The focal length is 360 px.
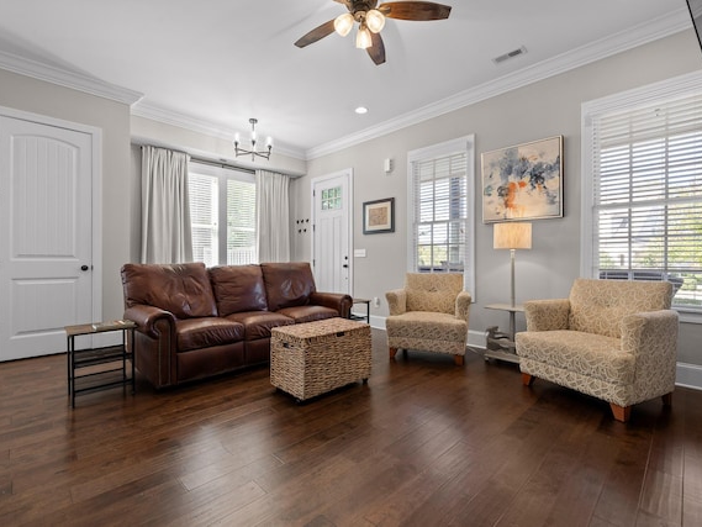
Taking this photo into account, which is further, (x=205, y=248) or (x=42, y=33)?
(x=205, y=248)

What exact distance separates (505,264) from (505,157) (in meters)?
1.12

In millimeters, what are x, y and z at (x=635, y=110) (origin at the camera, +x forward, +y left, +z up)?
(2992, -2379, 1278)

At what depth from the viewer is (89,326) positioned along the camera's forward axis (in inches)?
102

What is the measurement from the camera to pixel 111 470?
1.63m

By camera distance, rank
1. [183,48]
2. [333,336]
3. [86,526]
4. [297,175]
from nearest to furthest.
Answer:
1. [86,526]
2. [333,336]
3. [183,48]
4. [297,175]

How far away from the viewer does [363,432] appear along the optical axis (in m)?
2.02

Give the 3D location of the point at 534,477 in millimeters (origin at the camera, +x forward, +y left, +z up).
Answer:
(1605, -823, -957)

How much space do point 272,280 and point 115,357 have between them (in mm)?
1675

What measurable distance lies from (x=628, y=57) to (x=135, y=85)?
473cm

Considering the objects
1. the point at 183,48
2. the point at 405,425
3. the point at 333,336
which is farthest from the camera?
the point at 183,48

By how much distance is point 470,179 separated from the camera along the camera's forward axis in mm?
4015

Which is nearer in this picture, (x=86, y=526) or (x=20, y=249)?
(x=86, y=526)

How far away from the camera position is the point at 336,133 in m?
5.30

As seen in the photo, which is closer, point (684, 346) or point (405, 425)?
point (405, 425)

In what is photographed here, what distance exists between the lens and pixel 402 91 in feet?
13.1

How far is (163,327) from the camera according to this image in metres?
2.64

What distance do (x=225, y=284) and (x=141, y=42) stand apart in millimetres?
2244

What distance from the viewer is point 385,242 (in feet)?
16.1

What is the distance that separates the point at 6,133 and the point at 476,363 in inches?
193

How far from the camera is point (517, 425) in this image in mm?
2112

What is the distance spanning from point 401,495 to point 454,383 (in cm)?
150

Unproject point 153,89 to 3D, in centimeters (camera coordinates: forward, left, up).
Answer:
(392, 217, 191)
